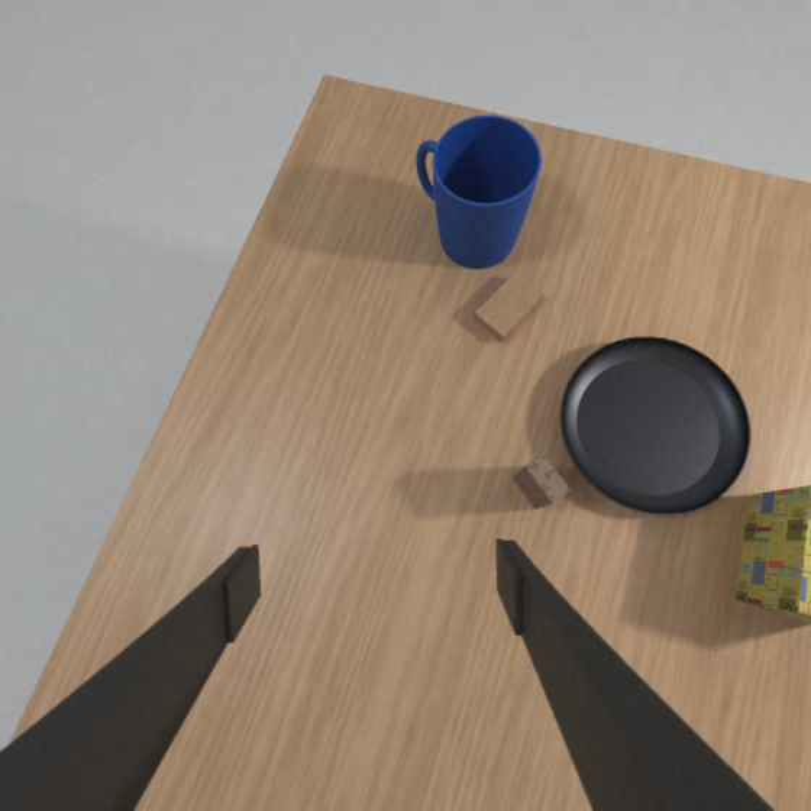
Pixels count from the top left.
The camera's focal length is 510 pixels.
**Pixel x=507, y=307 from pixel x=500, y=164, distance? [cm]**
About 14.4 cm.

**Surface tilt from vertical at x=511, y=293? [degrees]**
About 90 deg.

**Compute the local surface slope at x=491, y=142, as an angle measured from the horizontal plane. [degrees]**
About 89 deg.

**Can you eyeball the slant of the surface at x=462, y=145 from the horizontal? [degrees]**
About 89 deg.

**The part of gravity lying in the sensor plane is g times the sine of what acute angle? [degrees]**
About 16 deg.

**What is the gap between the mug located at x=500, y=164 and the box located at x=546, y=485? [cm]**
About 21.3 cm.

